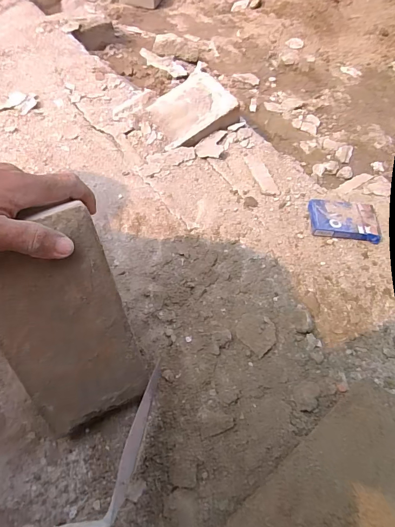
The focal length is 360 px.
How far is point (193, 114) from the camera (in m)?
0.591
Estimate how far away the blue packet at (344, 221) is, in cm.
52.0
